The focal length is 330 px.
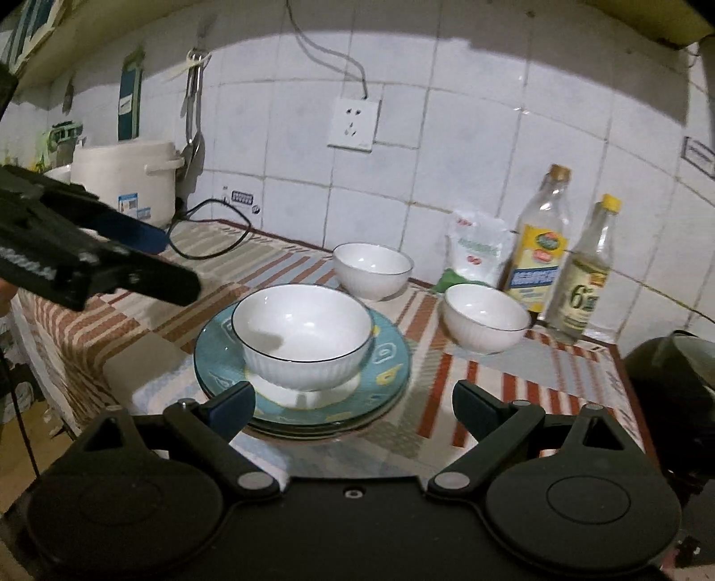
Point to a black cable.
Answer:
(203,257)

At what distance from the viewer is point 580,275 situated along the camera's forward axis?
41.7 cm

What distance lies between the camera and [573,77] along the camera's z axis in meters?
0.333

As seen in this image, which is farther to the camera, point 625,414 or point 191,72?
point 191,72

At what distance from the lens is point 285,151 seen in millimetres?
585

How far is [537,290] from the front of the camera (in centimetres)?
45.5

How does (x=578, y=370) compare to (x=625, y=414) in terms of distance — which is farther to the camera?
(x=578, y=370)

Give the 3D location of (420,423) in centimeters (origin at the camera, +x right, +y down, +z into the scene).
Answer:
(6.4, 10.8, 29.8)

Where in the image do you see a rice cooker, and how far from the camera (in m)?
(130,179), 0.513 m

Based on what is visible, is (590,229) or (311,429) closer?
(311,429)

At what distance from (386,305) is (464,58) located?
421 mm

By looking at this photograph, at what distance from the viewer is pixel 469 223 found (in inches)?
20.01

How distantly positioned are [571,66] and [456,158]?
268 millimetres

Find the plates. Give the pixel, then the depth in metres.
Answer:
(389, 358), 0.314 metres

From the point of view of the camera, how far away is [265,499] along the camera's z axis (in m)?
0.052

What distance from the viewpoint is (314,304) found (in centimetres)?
31.6

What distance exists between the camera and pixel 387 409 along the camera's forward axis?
0.251 meters

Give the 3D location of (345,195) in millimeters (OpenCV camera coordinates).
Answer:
(-14, -209, 581)

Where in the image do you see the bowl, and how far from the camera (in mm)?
(304, 335), 316 mm

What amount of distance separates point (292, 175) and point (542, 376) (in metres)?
0.553

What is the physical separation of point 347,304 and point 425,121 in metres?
0.364
